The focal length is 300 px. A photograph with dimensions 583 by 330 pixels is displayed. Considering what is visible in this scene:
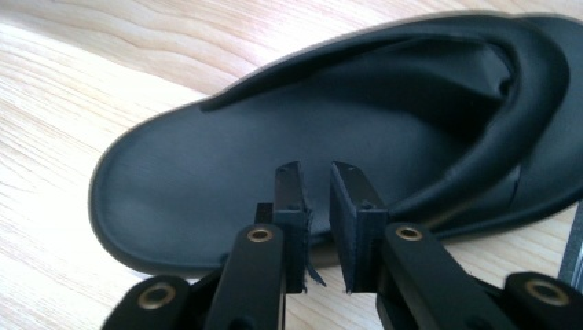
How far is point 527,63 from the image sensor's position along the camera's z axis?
0.384 ft

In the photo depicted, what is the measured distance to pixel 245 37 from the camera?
191mm

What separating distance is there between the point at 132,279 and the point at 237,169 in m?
0.09

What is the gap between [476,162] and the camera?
0.374ft

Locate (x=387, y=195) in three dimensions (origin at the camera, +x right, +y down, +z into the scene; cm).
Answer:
(4.7, 1.5, 14.5)

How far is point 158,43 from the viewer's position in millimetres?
193

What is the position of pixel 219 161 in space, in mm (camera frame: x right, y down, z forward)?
(-38, -2, 158)

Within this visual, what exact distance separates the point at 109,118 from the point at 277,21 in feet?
0.40

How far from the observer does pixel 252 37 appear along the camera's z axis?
19.1 centimetres

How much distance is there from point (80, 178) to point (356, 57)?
0.567ft

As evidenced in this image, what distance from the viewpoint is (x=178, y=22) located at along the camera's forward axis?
0.20 meters

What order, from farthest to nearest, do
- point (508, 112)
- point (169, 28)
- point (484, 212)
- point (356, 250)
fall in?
1. point (169, 28)
2. point (484, 212)
3. point (508, 112)
4. point (356, 250)

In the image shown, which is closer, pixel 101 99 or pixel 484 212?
pixel 484 212

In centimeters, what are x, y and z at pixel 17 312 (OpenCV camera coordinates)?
(-15.1, 8.2, 16.5)

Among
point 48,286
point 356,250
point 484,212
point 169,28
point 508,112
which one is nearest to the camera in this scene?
point 356,250

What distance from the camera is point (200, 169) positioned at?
15.8 cm

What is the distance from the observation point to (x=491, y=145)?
113mm

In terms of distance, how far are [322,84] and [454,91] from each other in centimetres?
6.6

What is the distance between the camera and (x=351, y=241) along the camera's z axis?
7.9 centimetres

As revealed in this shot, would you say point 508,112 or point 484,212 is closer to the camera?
point 508,112

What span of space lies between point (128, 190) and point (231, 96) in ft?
0.24

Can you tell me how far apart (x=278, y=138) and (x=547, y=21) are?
153 mm
